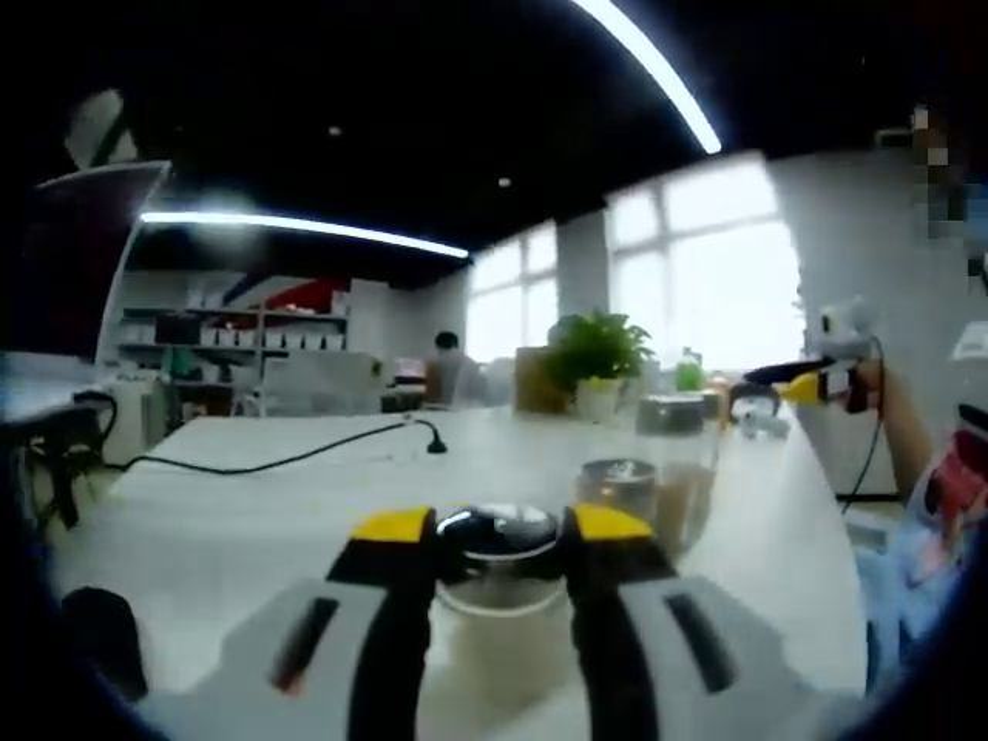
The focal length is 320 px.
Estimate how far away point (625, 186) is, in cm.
259.6
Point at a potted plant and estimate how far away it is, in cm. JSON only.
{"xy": [598, 351], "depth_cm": 101.0}
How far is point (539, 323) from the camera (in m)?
3.579
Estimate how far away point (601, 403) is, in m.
0.941
